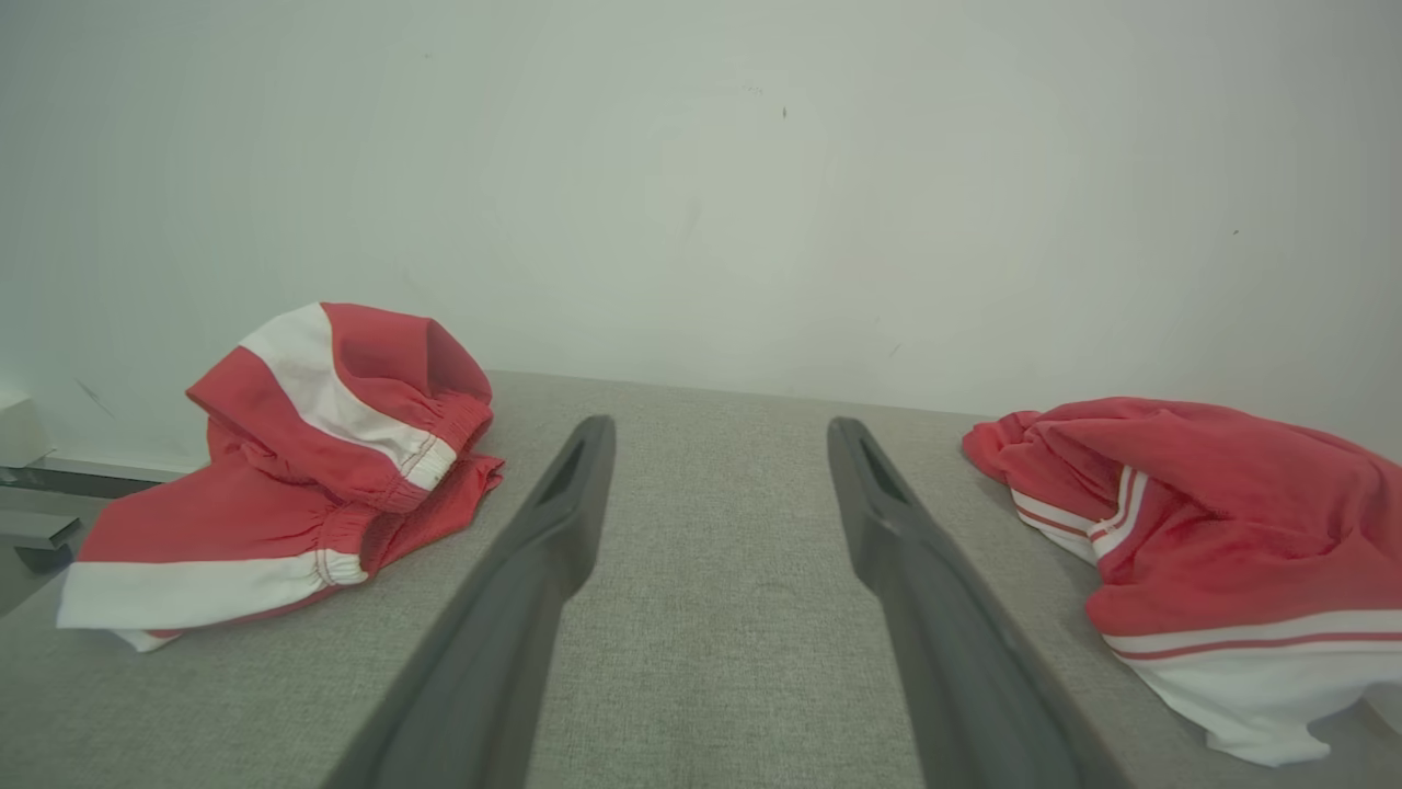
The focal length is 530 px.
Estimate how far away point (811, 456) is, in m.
0.385
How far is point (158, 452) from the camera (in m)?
0.699
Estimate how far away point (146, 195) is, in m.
0.560
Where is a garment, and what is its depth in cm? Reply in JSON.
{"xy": [1229, 513], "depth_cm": 23.4}
